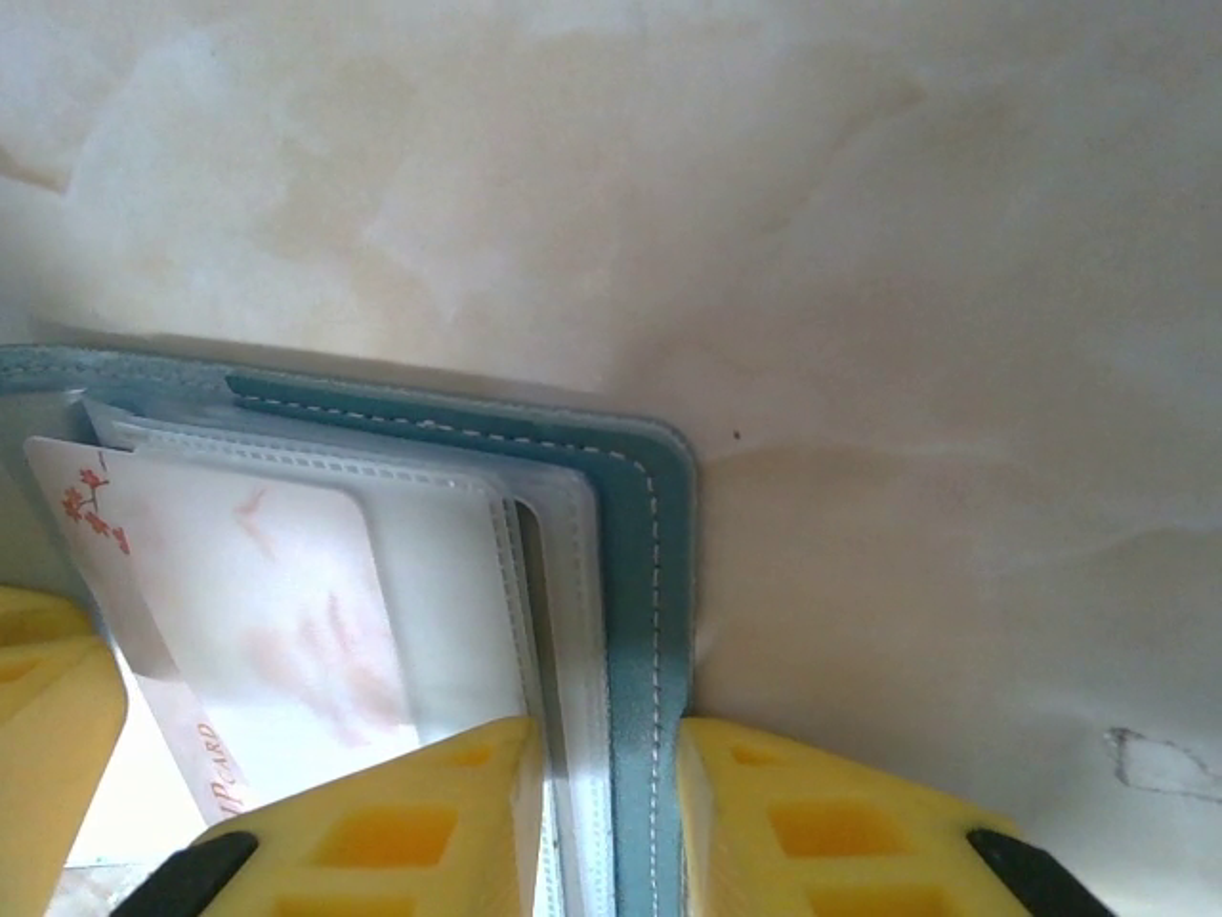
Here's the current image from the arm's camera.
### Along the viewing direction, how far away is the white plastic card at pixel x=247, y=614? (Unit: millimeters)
~99 mm

